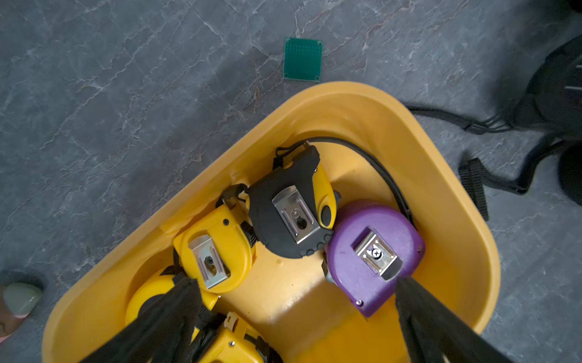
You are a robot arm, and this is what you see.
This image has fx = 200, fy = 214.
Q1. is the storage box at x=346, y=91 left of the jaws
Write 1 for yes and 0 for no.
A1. 0

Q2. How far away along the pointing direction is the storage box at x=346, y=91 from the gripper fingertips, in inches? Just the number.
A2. 1.9

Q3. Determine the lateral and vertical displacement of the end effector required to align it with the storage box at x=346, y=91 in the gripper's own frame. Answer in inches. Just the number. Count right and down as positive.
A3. [1.1, -3.1]

